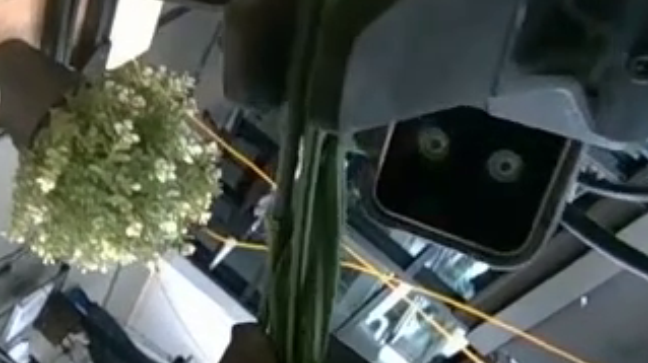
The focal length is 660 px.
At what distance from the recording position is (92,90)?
1.663 feet

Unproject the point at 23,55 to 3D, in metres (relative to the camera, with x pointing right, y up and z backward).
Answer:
(-0.250, 0.105, -0.528)

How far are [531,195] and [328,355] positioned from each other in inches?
4.25

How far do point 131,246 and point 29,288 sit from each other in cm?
313.8

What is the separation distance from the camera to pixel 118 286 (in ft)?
15.169

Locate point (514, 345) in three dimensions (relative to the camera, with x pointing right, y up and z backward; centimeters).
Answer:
(122.3, -108.1, -440.3)

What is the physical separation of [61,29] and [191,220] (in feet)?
0.676

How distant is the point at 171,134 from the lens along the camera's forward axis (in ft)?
1.625

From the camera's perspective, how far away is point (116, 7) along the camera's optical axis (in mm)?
604

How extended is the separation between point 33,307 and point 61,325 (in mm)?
390

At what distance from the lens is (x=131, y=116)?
0.480 m

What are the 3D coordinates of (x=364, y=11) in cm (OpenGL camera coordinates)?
(0.5, 2.2, -8.9)

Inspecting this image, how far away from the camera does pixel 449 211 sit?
18.8cm

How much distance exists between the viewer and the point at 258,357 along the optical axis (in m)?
0.089

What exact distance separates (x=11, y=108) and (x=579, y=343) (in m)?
4.213

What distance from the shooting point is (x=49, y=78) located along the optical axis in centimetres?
52.7

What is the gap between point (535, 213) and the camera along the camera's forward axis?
0.182 metres
